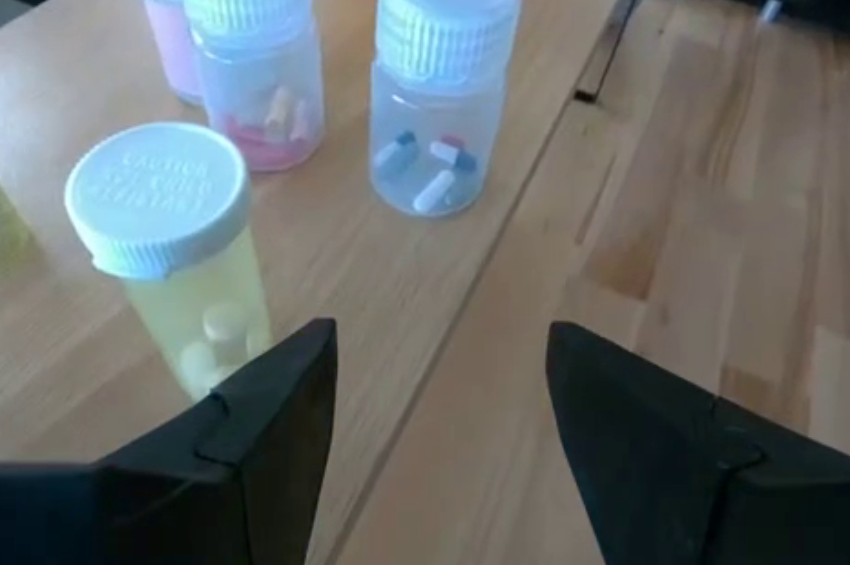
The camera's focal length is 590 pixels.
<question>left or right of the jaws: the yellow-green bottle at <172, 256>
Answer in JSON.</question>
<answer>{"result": "left"}</answer>
